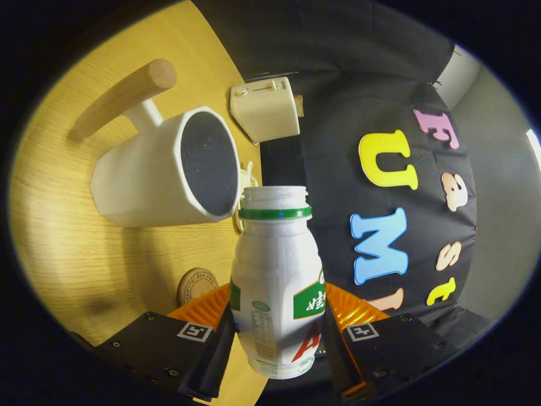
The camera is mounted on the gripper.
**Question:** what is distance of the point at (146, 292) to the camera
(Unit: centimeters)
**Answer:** Around 12.9 centimeters.

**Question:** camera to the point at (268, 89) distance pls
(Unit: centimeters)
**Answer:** I'd estimate 33.8 centimeters.

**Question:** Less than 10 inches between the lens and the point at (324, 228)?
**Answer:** no

